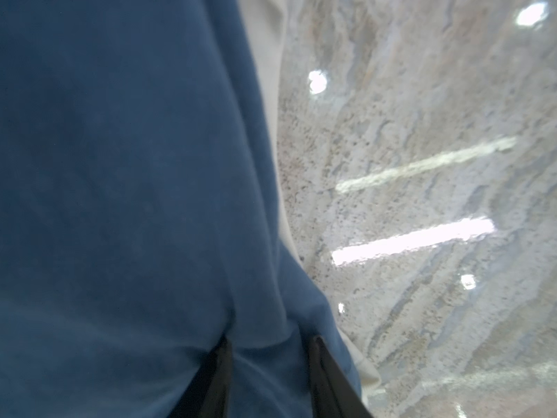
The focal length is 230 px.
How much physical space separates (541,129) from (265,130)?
88 mm

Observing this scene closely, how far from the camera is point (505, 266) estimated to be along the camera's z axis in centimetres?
9.9

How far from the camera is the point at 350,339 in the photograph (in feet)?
0.385

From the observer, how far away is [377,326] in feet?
0.374

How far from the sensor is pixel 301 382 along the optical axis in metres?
0.095

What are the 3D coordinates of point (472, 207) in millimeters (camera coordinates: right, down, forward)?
(71, -1, 88)

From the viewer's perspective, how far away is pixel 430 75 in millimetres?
71

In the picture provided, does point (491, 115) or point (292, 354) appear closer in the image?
point (491, 115)

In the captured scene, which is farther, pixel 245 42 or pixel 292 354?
pixel 292 354

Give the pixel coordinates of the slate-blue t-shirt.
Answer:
(86, 180)

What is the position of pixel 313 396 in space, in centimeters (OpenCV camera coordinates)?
(1.2, 6.1, 8.0)

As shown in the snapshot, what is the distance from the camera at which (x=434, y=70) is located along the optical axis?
71 mm

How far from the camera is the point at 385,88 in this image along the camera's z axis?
2.86 inches

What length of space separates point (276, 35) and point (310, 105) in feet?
0.067

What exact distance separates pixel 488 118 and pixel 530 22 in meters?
0.023

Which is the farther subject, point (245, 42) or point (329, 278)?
point (329, 278)

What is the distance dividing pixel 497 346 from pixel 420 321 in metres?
0.045

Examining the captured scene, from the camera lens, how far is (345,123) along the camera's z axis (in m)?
0.076
